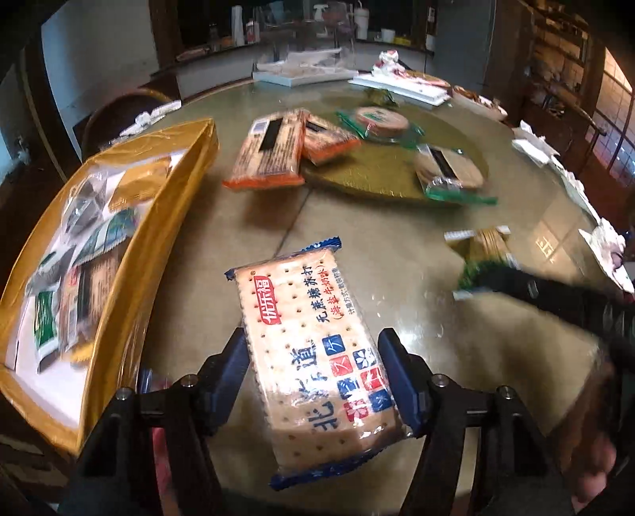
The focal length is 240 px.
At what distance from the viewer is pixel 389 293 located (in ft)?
0.598

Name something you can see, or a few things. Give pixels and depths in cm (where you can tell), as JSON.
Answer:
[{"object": "long soda cracker pack", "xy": [314, 353], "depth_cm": 10.0}, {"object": "gold tray", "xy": [167, 206], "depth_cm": 14.8}, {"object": "chair", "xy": [119, 115]}]

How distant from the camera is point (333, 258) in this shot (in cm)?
13.0

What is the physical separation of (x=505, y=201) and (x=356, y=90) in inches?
16.58

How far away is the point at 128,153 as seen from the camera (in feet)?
0.762

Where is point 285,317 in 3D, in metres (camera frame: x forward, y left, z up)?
(0.110, 0.014, -0.022)

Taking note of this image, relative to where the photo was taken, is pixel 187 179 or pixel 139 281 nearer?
pixel 139 281

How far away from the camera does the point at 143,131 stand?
424 mm

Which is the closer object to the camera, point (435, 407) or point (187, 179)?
point (435, 407)

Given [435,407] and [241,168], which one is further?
[241,168]

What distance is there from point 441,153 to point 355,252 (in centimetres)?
15.4

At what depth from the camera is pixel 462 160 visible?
21.7 centimetres

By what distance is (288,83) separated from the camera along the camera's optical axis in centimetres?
45.7

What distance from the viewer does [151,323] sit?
6.54 inches

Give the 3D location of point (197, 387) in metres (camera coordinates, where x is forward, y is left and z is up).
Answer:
(0.070, 0.040, -0.041)

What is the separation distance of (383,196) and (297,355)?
178mm

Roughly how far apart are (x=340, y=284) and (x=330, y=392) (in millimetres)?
53

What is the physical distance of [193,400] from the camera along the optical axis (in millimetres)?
66
